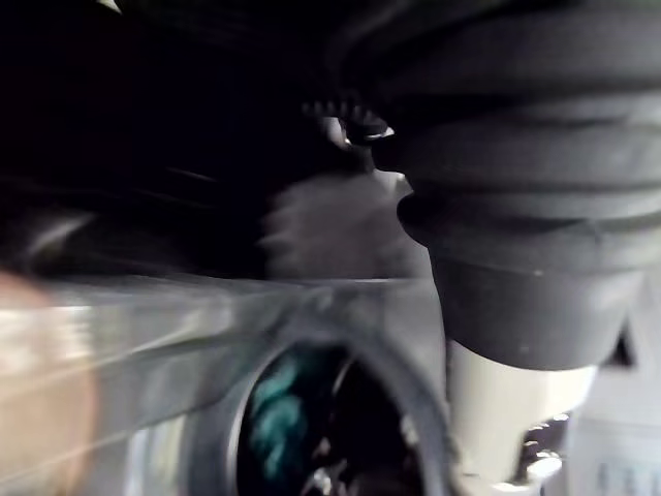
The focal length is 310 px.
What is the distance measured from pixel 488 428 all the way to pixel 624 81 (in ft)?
0.589

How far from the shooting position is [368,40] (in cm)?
11.0

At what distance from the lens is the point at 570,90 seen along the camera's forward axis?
0.069 m

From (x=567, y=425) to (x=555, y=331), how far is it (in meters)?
0.117

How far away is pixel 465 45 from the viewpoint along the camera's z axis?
0.350 ft

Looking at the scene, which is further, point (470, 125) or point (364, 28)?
point (364, 28)

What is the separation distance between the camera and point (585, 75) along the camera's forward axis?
0.215ft

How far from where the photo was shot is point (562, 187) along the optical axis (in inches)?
2.91

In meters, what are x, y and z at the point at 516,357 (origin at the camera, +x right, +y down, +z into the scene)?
(0.062, 0.035, 0.109)

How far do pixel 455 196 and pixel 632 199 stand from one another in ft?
0.131

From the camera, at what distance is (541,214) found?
0.274 ft

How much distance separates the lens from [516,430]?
0.575 ft

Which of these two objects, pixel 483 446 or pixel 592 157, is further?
pixel 483 446

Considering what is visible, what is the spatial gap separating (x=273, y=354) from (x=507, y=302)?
1.321 ft

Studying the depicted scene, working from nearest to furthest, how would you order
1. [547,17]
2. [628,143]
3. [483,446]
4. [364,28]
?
1. [628,143]
2. [547,17]
3. [364,28]
4. [483,446]

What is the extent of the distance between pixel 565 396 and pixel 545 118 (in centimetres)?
10.0

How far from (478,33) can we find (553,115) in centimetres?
5.3

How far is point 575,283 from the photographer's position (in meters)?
0.084

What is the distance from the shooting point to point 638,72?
0.088 metres

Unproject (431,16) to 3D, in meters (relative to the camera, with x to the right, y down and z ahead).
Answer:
(0.033, -0.088, 0.115)

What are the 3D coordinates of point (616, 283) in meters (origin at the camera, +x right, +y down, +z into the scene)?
(0.074, 0.007, 0.084)

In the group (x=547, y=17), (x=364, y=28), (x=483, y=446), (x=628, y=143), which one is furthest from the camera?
(x=483, y=446)

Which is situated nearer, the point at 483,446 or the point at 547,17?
the point at 547,17
